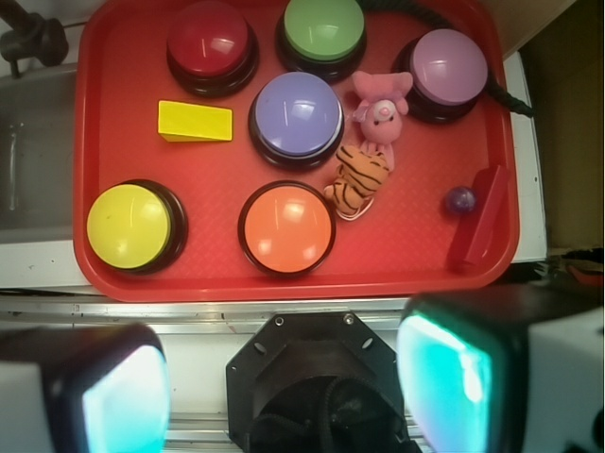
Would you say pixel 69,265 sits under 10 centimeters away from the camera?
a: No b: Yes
a
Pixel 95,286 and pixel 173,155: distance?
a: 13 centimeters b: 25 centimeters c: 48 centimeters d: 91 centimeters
a
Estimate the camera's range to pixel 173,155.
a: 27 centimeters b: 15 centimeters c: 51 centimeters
a
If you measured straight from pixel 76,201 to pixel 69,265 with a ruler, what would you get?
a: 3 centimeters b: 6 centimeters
b
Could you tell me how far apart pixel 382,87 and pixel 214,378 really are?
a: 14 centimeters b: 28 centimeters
b
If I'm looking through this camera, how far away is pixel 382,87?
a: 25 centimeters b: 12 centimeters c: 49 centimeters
a
